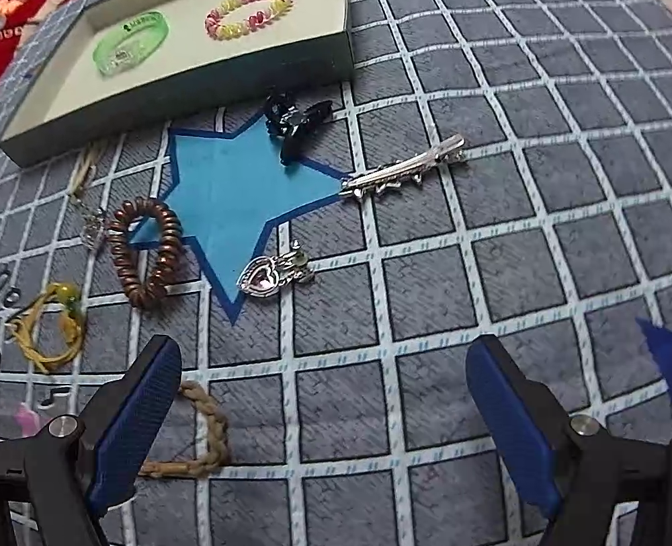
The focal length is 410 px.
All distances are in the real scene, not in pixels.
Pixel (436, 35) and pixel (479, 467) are 24.0 centimetres apart.
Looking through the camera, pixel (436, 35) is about 22.7 centimetres away.
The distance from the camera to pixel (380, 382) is 15.2 centimetres.
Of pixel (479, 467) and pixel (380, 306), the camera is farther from pixel (380, 306).
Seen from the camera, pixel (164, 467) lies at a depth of 14.8 centimetres.
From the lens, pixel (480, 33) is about 22.3 centimetres away.
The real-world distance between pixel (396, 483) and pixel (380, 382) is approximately 3.9 centimetres.
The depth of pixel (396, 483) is 13.6 centimetres.
